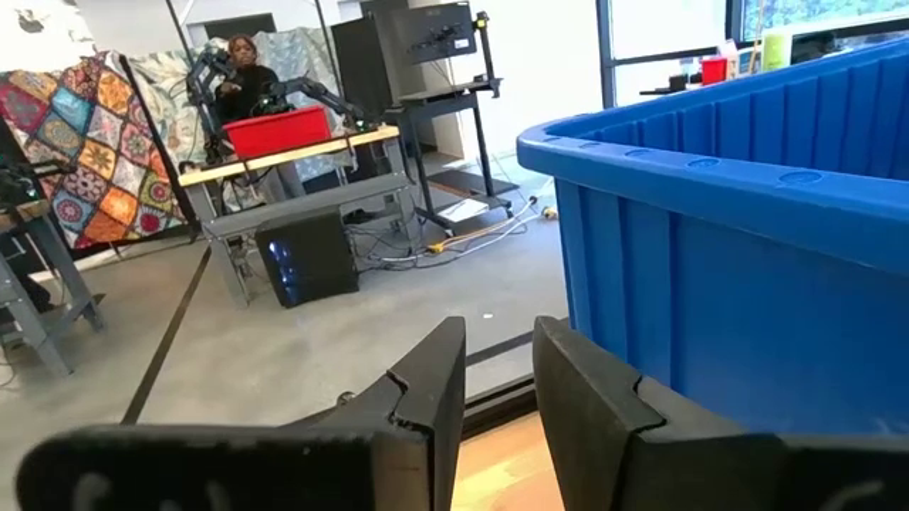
the bin seen at [733, 186] less than 5 cm from the end effector fingertips
Reply YES or NO. -> NO.
